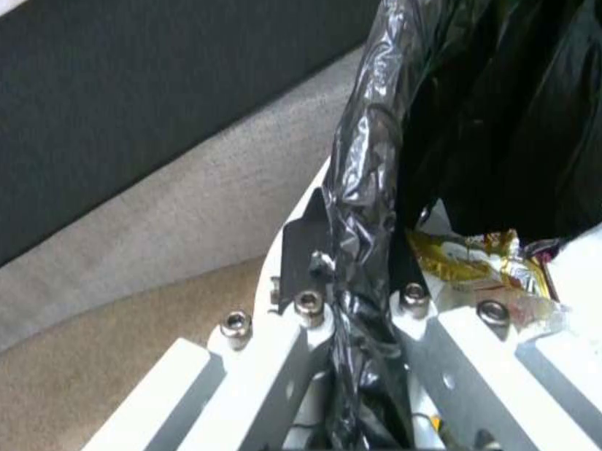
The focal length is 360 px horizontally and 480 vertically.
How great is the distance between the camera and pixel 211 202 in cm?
31.9

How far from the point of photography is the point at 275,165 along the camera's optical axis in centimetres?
30.4

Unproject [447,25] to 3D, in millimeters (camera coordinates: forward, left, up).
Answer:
(124, -51, 53)

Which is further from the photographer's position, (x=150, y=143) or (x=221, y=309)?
(x=221, y=309)

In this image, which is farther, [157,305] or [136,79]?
[157,305]

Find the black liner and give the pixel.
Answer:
[367,194]

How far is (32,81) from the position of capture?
0.682ft

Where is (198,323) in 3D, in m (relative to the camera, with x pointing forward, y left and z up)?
(0.410, 0.120, -0.086)

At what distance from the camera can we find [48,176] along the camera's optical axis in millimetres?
246

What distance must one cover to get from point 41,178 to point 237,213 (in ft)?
0.503

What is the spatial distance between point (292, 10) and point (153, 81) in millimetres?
102

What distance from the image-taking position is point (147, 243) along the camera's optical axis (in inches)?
13.58

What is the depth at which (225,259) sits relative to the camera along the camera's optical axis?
0.373m

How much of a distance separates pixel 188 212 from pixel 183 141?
0.216 ft

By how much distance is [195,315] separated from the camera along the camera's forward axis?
409 mm

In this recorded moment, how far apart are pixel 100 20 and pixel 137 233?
6.52 inches

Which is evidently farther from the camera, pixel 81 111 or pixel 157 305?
pixel 157 305

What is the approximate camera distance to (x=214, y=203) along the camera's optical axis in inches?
12.63
